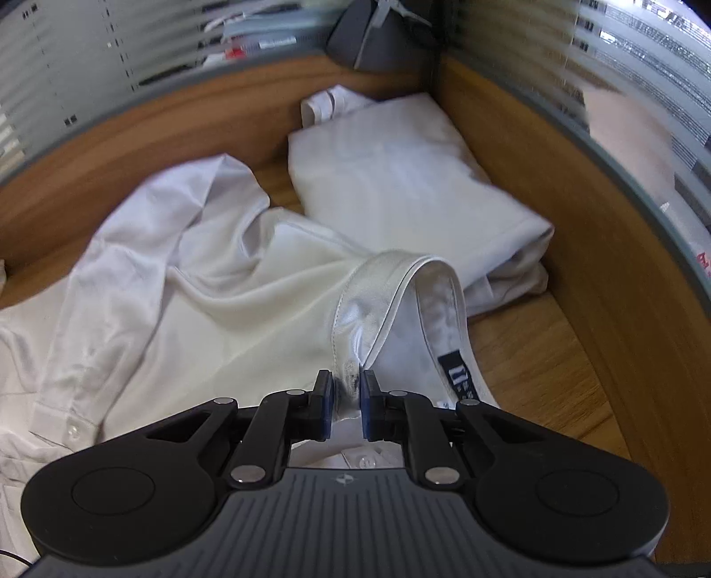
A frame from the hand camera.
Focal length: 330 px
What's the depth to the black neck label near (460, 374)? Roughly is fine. About 21 centimetres.
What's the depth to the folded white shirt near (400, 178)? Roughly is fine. About 27 centimetres.
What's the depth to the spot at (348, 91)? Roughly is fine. About 31 centimetres.
